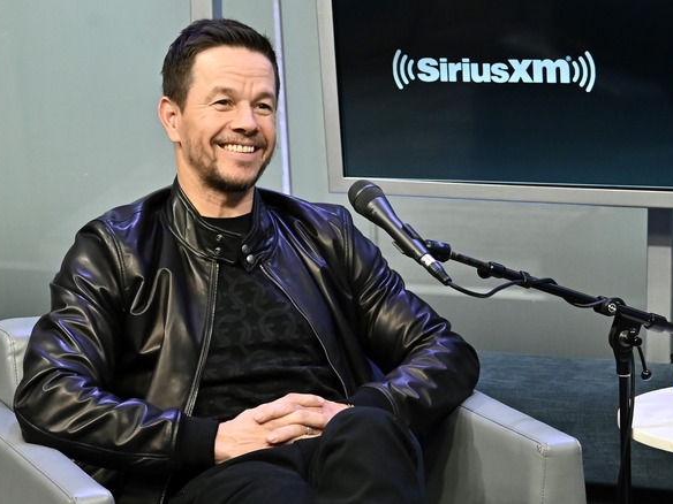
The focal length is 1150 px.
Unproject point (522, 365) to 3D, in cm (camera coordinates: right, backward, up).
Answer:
(54, -332, -33)

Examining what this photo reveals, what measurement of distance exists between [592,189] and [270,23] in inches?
49.7

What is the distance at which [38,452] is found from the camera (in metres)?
2.02

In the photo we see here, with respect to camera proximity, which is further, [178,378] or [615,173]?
[615,173]

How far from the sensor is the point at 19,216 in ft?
12.7

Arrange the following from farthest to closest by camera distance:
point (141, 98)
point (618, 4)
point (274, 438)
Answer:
point (141, 98)
point (618, 4)
point (274, 438)

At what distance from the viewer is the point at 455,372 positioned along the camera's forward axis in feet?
7.57

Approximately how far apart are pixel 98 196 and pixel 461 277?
1238mm

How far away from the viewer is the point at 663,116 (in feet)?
9.58

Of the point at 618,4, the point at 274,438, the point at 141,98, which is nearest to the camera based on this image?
the point at 274,438

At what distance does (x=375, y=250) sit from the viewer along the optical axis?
254 cm

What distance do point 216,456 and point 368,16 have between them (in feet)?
4.84

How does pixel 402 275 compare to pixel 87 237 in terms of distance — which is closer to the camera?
pixel 87 237

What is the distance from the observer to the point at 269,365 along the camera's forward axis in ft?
7.56

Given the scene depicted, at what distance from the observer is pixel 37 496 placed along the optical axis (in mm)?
1912

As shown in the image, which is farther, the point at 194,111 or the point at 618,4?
the point at 618,4

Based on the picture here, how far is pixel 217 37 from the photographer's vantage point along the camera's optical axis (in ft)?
7.90

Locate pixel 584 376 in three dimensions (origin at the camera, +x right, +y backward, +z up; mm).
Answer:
(685, -3171, -345)

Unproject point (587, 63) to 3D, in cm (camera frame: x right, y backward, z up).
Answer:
(64, -294, 48)

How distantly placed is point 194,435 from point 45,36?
2.11 meters

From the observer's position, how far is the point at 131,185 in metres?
3.79

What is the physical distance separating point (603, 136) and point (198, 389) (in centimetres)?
134

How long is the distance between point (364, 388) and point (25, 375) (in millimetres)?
646
